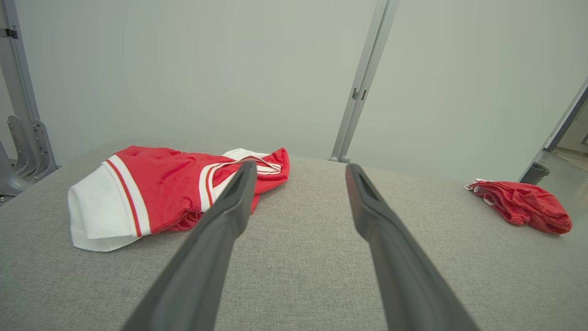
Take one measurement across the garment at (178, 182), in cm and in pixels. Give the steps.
True size ≈ 28.8 cm
Endpoints: (70, 212), (286, 154)
Apparent size = √((286 − 70)² + (212 − 154)²) = 224 px
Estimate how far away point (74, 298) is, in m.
0.17
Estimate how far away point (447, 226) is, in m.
0.35
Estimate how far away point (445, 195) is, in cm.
46.3
